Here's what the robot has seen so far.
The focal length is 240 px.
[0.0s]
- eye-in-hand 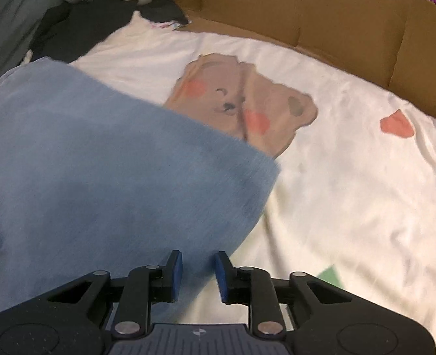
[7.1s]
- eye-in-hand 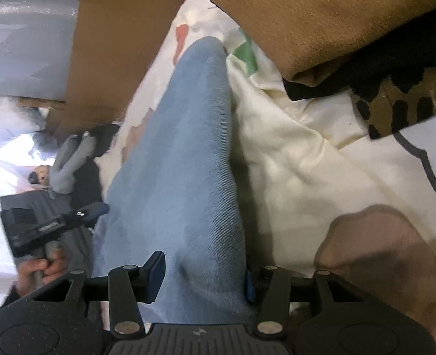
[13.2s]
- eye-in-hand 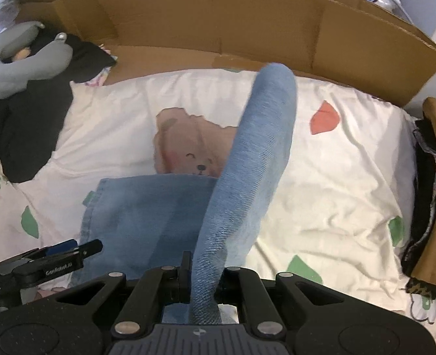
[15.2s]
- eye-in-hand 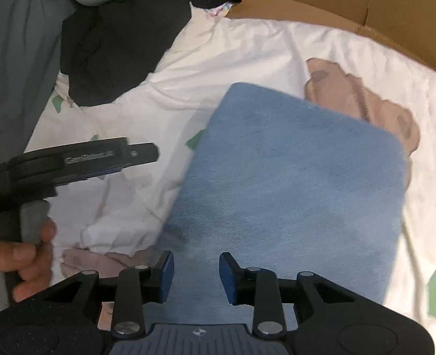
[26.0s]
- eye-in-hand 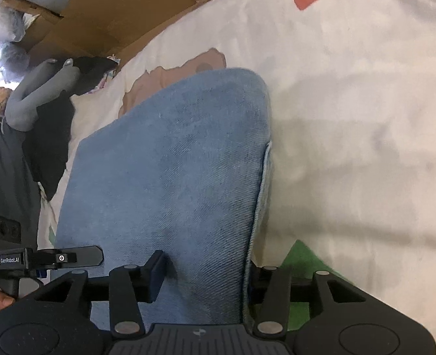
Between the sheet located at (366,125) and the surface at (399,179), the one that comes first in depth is the surface at (399,179).
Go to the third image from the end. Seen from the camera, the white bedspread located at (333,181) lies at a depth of 384mm.
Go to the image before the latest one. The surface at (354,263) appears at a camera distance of 205mm.
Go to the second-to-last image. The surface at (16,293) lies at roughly 121mm from the camera.
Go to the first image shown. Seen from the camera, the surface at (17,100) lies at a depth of 277mm.
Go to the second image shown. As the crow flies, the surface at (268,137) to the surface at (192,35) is 243mm.
